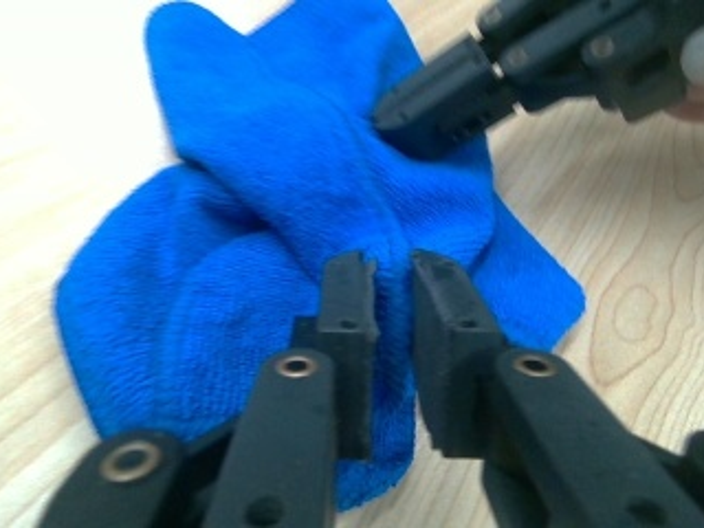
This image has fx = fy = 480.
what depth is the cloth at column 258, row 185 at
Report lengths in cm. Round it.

around 13 cm

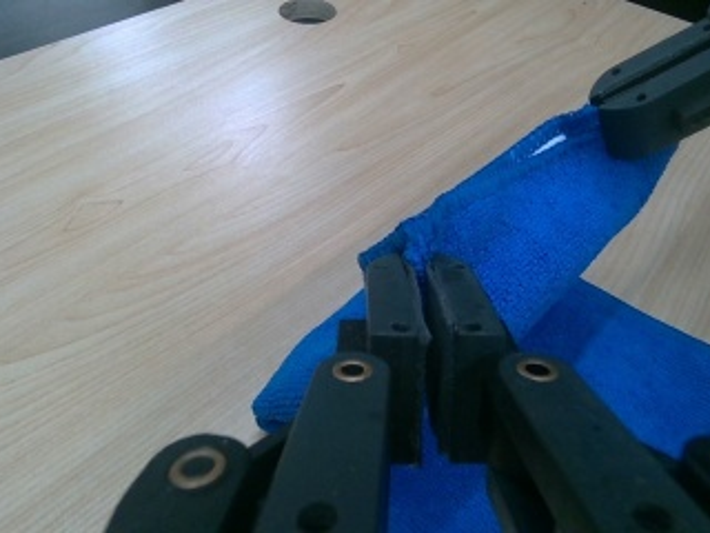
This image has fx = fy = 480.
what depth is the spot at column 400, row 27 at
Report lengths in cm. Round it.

around 40 cm

